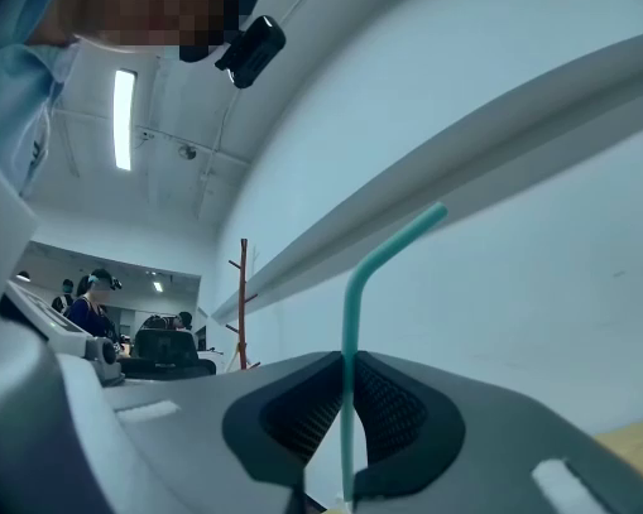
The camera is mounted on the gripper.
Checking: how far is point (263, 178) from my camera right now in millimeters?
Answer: ~1443 millimeters
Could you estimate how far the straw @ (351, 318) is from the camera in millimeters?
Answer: ~102 millimeters
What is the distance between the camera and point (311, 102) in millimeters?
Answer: ~1043 millimeters
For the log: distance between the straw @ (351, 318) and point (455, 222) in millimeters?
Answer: ~481 millimeters
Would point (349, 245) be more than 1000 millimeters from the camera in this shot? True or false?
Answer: False
